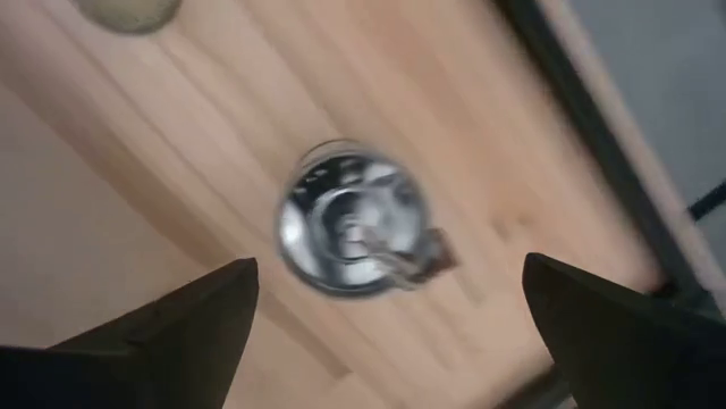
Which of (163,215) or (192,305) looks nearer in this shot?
(192,305)

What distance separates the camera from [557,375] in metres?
0.316

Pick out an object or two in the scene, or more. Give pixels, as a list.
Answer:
- paper tag (430, 252)

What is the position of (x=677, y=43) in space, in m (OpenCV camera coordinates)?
(0.844, -0.432, 0.962)

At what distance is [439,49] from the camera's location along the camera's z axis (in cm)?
24.6

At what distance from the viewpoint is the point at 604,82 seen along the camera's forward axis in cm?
25.0

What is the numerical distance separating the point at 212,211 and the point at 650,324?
0.246 meters

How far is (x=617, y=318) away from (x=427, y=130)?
201 millimetres

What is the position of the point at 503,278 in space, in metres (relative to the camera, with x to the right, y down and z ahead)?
(0.114, 0.057, 0.290)

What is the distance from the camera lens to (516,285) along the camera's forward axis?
0.292m

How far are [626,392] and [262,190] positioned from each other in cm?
22.6

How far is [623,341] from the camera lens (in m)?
0.071

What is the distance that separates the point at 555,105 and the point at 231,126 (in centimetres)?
22.7

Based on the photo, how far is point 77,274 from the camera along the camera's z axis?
25.6 centimetres

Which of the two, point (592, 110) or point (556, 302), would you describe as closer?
point (556, 302)

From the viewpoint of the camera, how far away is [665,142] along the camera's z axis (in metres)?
1.003

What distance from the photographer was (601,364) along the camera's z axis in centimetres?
7.6

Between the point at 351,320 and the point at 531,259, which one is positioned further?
the point at 351,320
